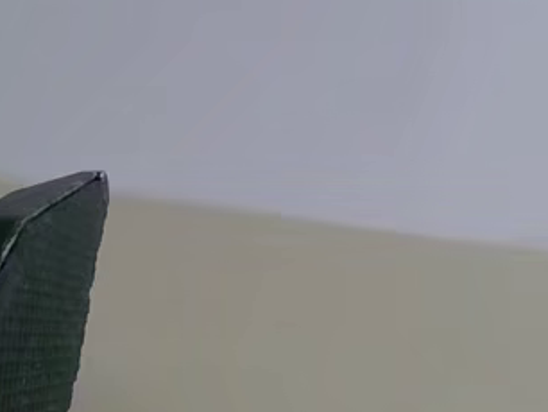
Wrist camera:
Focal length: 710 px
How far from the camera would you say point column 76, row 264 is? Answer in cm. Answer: 9.1 centimetres
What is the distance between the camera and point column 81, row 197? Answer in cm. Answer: 9.1 centimetres
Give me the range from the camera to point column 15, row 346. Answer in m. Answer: 0.072 metres
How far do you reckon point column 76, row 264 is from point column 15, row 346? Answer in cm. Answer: 2.0 centimetres
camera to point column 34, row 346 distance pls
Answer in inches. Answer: 3.0 inches
